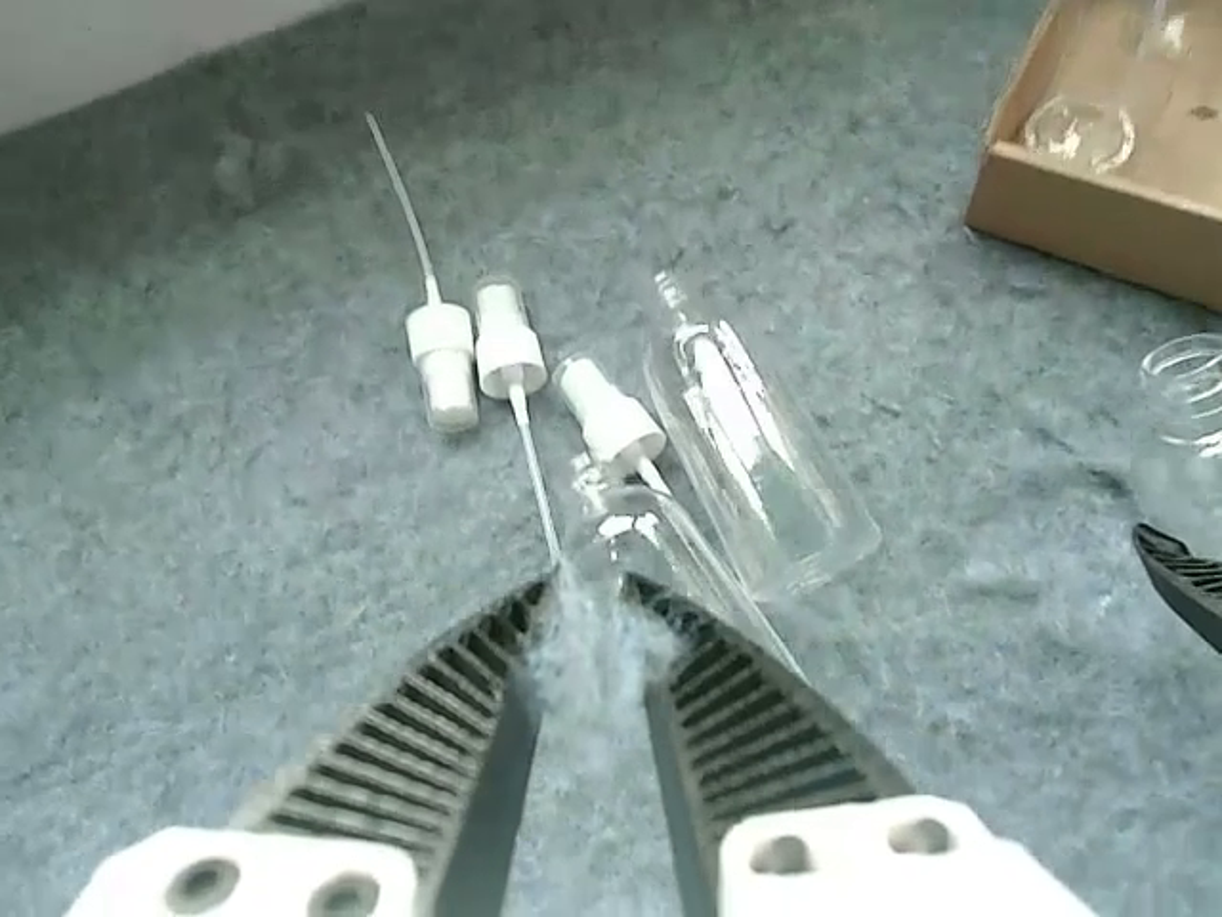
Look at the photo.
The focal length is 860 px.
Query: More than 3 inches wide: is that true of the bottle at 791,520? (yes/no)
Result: No
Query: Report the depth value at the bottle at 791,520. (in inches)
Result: Estimated at 10.8 inches.
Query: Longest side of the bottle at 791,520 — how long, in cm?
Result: 10.5 centimeters end to end.
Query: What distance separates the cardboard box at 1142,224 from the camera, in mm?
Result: Approximately 265 millimeters.
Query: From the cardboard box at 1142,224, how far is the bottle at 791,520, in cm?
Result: Around 14.0 centimeters, point to point.
